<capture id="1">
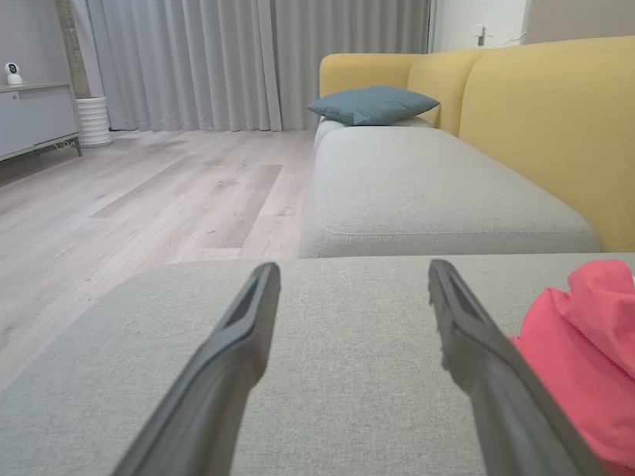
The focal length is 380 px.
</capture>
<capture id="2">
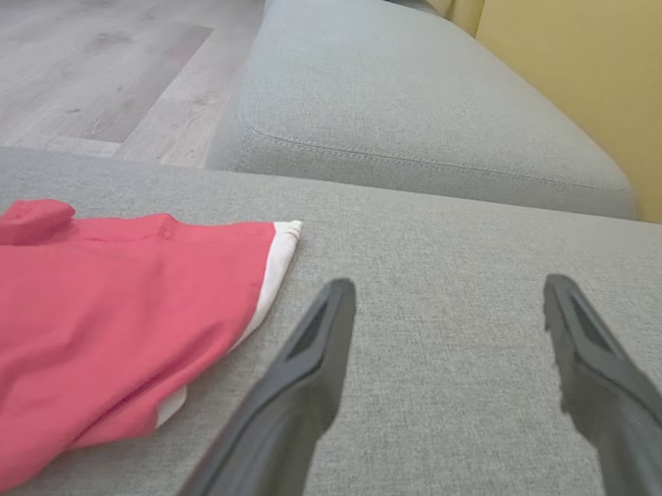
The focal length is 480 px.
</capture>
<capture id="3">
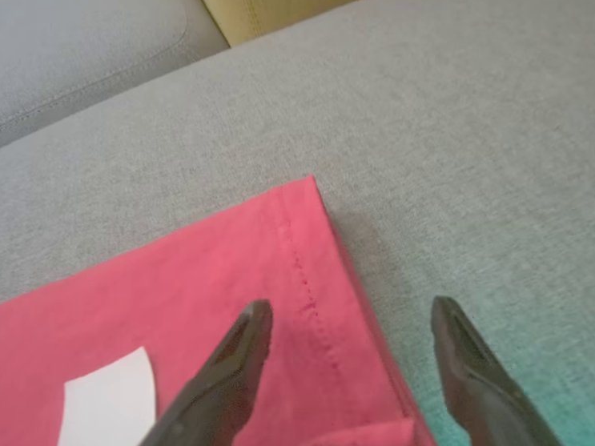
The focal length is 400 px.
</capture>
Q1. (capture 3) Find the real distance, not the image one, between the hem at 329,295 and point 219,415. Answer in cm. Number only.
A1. 4.6

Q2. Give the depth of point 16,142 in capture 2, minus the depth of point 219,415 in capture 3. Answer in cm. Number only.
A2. 106.0

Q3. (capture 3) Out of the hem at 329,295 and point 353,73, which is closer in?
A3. hem at 329,295

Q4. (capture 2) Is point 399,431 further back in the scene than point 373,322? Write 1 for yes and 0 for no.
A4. 0

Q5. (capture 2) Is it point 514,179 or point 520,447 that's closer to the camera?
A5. point 520,447

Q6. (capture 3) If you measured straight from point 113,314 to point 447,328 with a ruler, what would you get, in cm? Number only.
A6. 10.2

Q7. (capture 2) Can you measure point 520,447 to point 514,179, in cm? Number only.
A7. 43.2

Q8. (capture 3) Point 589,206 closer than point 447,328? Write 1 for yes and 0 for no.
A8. 0

